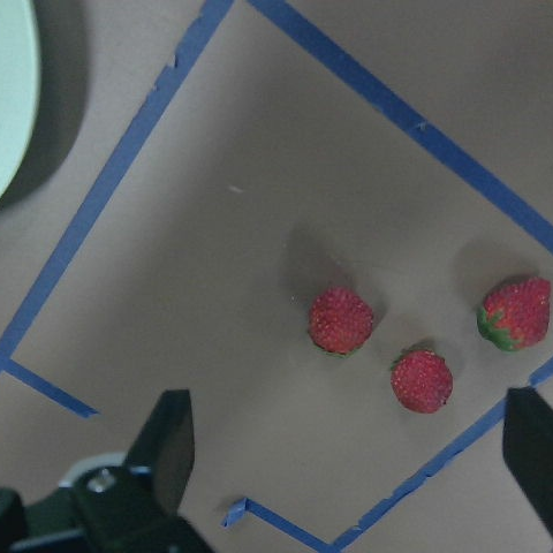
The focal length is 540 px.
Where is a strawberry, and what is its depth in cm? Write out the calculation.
Location: (514, 311)
Endpoints: (477, 313), (548, 313)
Apparent size = 548 - 477 = 71 px
True size ≈ 3.2 cm
Distance = focal length * true size / apparent size = 540 * 3.2 / 71 = 24.3 cm
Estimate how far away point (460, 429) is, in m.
0.30
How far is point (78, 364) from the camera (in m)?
0.30
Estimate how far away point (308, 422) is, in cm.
30.7
